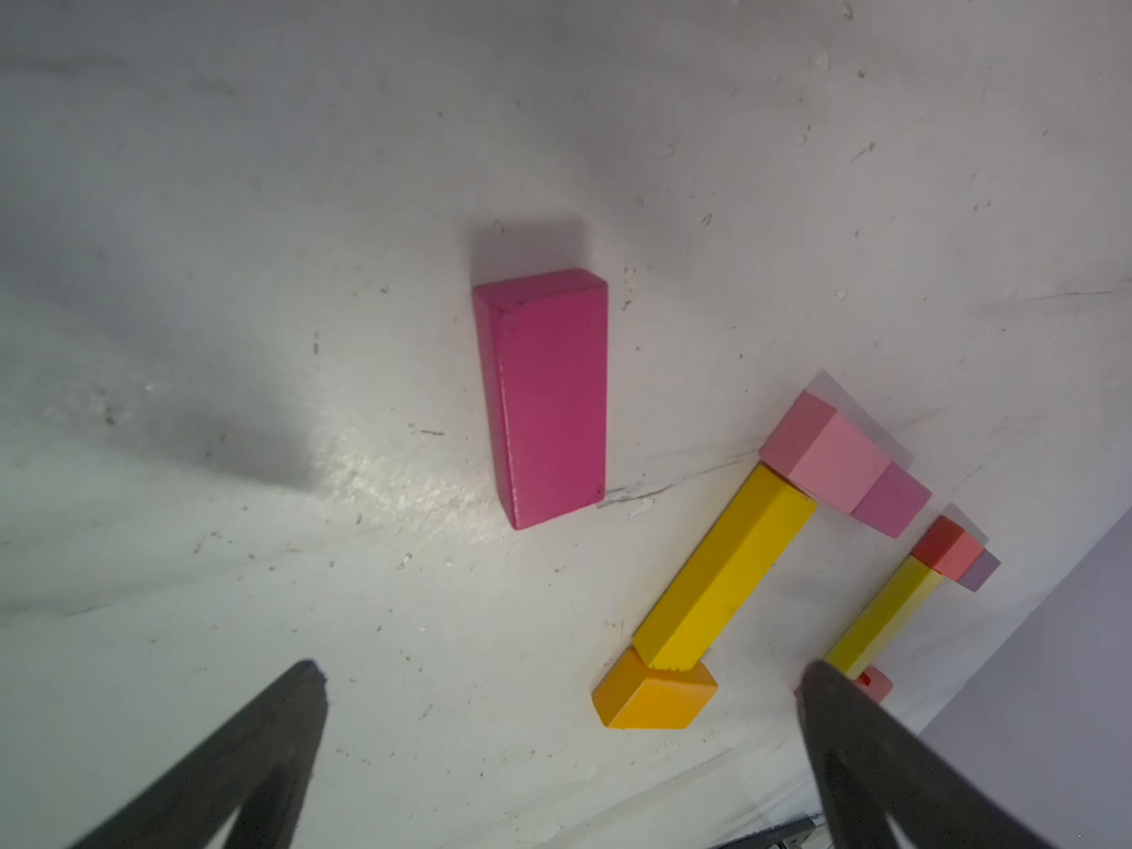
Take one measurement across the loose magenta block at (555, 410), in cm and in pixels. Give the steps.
Physical size ≈ 6.0 cm
Opposite edges: (538, 275), (568, 513)
Size in the image = √((568 − 538)² + (513 − 275)²) = 240 px
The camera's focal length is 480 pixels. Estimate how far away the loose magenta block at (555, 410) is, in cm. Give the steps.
Distance from the camera = focal length × physical size / size in the image = 480 × 6.0 / 240 = 12.0 cm
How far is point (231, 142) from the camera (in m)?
0.082
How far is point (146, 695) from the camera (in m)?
0.122
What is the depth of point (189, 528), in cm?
10.8
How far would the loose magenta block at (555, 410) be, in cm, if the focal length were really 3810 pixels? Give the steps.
Distance from the camera = focal length × physical size / size in the image = 3810 × 6.0 / 240 = 95.2 cm
